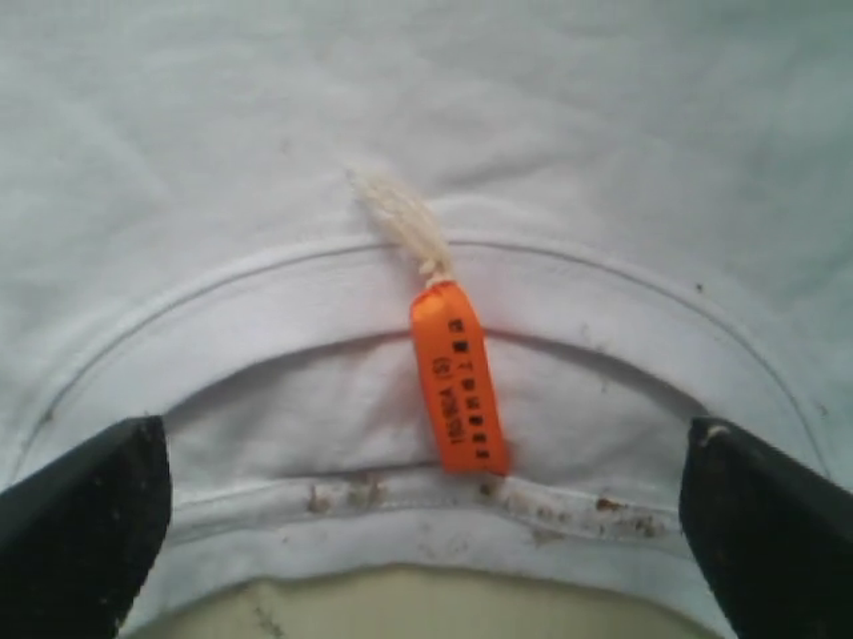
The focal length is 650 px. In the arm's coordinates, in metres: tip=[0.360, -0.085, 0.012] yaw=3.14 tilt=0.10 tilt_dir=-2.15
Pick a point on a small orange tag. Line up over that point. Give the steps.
Small orange tag: at (457, 386)
Going straight down, the gripper lands at: (428, 426)
Gap right in the picture ≈ 0.006 m
Gap up in the picture ≈ 0.010 m
Picture right, in the arm's axes = (cos(yaw), sin(yaw)) = (cos(3.14), sin(3.14)) = (-1.000, 0.002)
Picture up, in the arm's axes = (-sin(yaw), cos(yaw)) = (-0.002, -1.000)
Move = gap right · picture right + gap up · picture up = 0.006 · (-1.000, 0.002) + 0.010 · (-0.002, -1.000) = (-0.006, -0.010) m
New position = tip + move = (0.360, -0.085) + (-0.006, -0.010) = (0.354, -0.095) m
Distance to move = √((-0.006)² + (-0.010)²) = 0.012 m
Lined up already (within 0.02 m)? 0.012 < 0.02, so yes
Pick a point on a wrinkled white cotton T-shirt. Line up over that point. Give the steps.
Wrinkled white cotton T-shirt: at (629, 165)
Going straight down, the gripper lands at: (428, 426)
Gap right in the picture ≈ 0.043 m
Gap up in the picture ≈ 0.051 m
Picture right, in the arm's axes = (cos(yaw), sin(yaw)) = (cos(3.14), sin(3.14)) = (-1.000, 0.002)
Picture up, in the arm's axes = (-sin(yaw), cos(yaw)) = (-0.002, -1.000)
Move = gap right · picture right + gap up · picture up = 0.043 · (-1.000, 0.002) + 0.051 · (-0.002, -1.000) = (-0.043, -0.051) m
New position = tip + move = (0.360, -0.085) + (-0.043, -0.051) = (0.317, -0.136) m
Distance to move = √((-0.043)² + (-0.051)²) = 0.067 m
Lined up already (within 0.02 m)? 0.067 ≥ 0.02, so no
